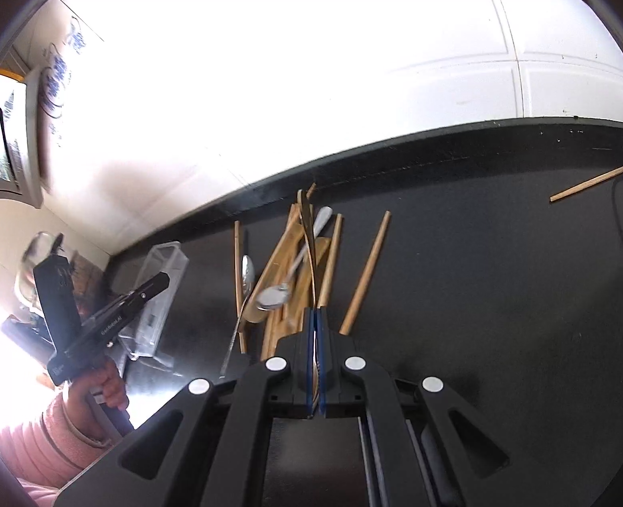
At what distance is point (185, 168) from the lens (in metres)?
0.42

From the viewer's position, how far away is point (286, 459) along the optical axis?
0.19 metres

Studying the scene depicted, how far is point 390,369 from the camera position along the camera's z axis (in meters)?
0.20

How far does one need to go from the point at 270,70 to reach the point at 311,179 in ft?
0.57

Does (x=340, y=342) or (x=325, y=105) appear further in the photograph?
(x=325, y=105)

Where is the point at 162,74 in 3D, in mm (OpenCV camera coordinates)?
(-212, -256, 237)

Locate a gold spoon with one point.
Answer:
(310,245)

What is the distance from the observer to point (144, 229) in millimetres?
701

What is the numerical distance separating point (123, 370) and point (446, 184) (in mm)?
795

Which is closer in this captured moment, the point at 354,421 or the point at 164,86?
the point at 354,421

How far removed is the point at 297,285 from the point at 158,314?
39.4cm

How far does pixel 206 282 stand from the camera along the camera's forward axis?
43.8 cm

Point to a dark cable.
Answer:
[617,217]

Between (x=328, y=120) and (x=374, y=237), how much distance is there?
15.9 cm

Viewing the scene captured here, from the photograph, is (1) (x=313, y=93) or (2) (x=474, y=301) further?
(1) (x=313, y=93)

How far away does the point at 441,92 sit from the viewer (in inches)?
8.10

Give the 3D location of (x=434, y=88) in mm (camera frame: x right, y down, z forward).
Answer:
(136, -184, 206)

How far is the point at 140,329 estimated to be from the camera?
50.8cm

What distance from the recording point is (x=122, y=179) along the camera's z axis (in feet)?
1.57
